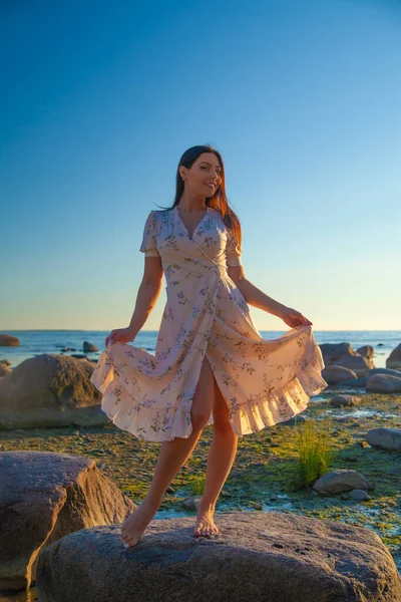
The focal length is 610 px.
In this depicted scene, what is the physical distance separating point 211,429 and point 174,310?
563cm

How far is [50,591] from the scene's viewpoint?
349cm

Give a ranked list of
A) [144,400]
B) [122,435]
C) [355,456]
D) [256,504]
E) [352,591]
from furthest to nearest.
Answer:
[122,435] → [355,456] → [256,504] → [144,400] → [352,591]

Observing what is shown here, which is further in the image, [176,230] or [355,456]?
[355,456]

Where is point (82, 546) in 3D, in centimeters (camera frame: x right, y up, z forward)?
(-65, -136, 337)

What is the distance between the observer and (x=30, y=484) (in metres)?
3.91

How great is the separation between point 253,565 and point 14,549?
1675 mm

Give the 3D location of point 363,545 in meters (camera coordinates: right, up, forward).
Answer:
(0.89, -1.33, 3.33)

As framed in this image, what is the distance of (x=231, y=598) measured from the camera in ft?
9.80

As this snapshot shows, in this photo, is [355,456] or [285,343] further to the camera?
[355,456]

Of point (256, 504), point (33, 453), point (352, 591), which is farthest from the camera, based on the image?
point (256, 504)

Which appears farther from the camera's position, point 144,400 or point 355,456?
point 355,456

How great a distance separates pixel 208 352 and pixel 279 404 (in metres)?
0.61

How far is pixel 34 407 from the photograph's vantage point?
346 inches

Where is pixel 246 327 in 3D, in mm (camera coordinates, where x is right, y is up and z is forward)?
(280, -163, 3734)

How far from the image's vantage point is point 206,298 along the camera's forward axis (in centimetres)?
363

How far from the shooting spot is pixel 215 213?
3.98m

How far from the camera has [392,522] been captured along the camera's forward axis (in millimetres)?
4781

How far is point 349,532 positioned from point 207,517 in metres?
0.85

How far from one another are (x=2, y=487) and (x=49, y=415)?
4.96 m

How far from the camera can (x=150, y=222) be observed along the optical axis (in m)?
3.95

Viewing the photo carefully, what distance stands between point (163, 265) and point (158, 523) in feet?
5.22

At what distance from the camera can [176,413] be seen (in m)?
3.34
